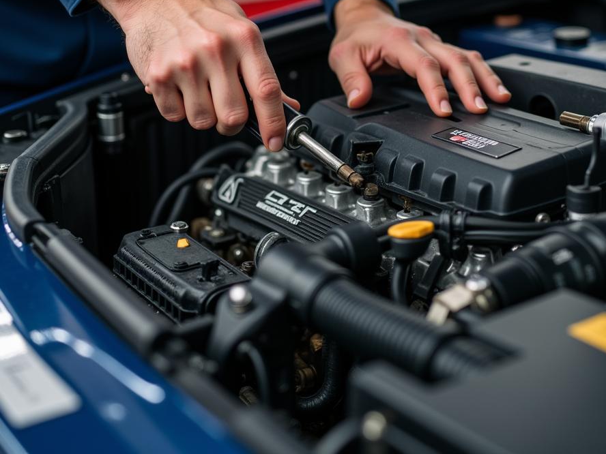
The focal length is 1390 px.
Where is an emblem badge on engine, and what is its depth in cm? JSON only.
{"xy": [475, 142], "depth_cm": 144.0}
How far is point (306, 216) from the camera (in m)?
1.466
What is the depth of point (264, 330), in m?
1.195
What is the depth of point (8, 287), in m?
1.280
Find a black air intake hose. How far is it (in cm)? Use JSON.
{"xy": [368, 317], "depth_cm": 113.6}
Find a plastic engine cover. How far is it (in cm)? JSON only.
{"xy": [463, 154], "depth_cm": 141.0}
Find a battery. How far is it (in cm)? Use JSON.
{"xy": [561, 45], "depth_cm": 182.0}
